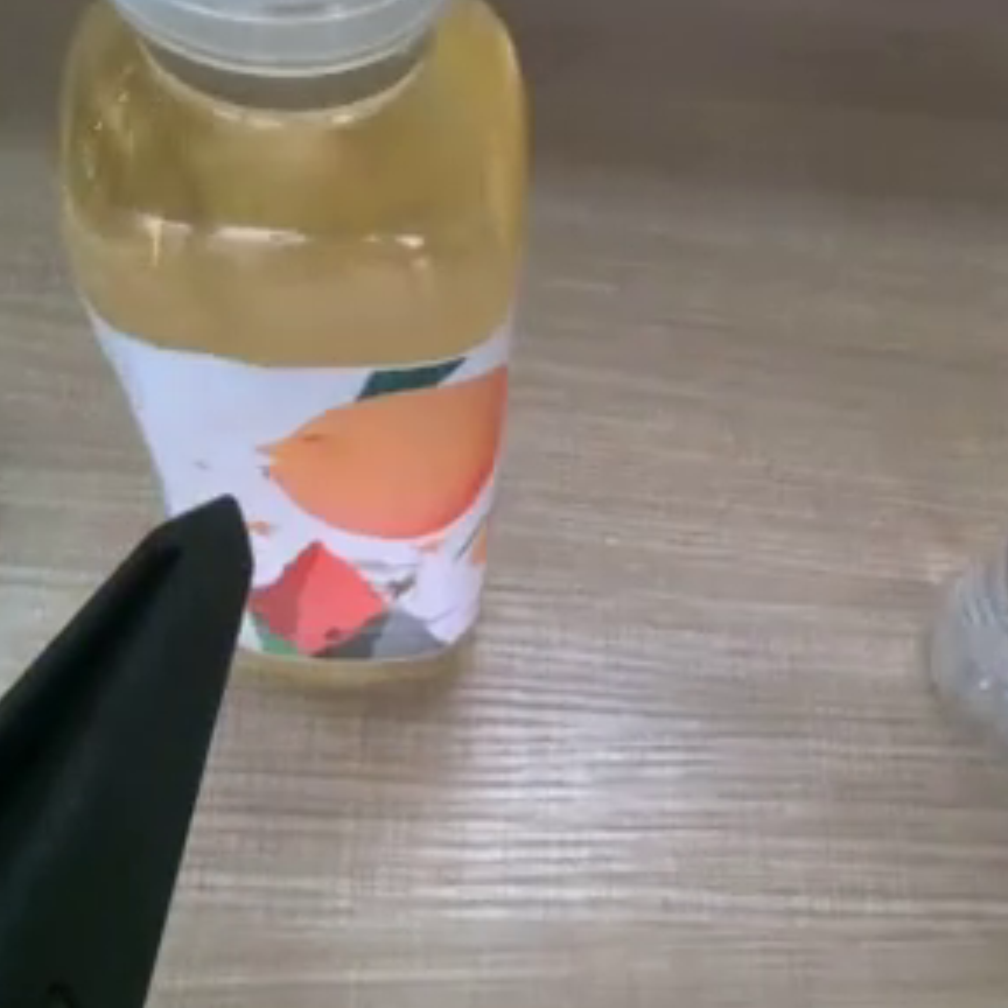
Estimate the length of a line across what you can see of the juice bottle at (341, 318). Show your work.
Actual size ~ 6.0 cm
Opposite edges: (92, 318), (512, 318)
Size in the image = 512 - 92 = 420 px
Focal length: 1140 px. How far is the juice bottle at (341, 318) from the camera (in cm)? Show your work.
Distance = focal length * actual size / size in the image = 1140 * 6.0 / 420 = 16.3 cm
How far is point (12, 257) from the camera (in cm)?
31.3
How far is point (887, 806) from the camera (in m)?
0.287
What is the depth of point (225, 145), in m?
0.146
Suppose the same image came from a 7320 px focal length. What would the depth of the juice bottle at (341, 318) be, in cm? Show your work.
Distance = focal length * actual size / size in the image = 7320 * 6.0 / 420 = 104.6 cm
